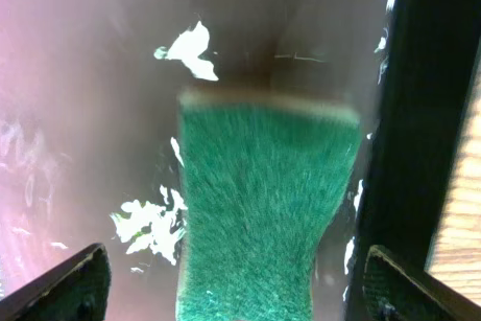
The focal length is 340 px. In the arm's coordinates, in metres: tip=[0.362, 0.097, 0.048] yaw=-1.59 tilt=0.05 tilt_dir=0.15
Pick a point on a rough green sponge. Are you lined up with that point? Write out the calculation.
Rough green sponge: at (270, 144)
Spot straight below the gripper: (236, 228)
Offset right in the image: about 0.010 m
Offset up in the image: about 0.028 m
Image right, in the arm's axes = (cos(yaw), sin(yaw)) = (cos(-1.59), sin(-1.59)) = (-0.019, -1.000)
Image up, in the arm's axes = (-sin(yaw), cos(yaw)) = (1.000, -0.019)
Move = offset right * image right + offset up * image up = 0.010 * (-0.019, -1.000) + 0.028 * (1.000, -0.019) = (0.028, -0.011) m
New position = tip + move = (0.362, 0.097) + (0.028, -0.011) = (0.390, 0.086) m
Distance to move = sqrt(0.028^2 + (-0.011)^2) = 0.030 m
Lined up (within 0.02 m)? 0.030 >= 0.02, so no
